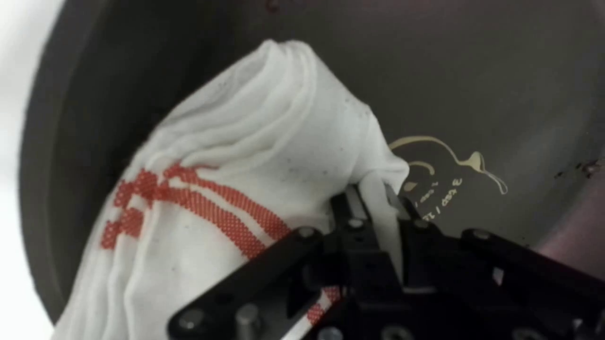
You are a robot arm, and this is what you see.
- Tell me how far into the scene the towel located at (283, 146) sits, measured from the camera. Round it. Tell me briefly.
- The depth of the towel located at (283, 146) is 14cm.
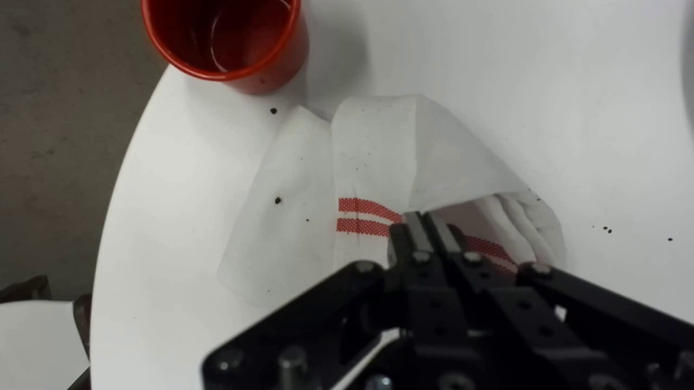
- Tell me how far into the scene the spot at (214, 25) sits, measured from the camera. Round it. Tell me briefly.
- The depth of the spot at (214, 25) is 30cm.
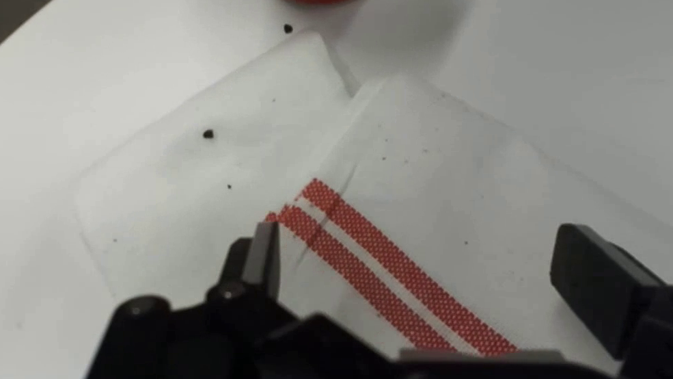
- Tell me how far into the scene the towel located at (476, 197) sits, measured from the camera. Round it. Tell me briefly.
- The depth of the towel located at (476, 197) is 21cm.
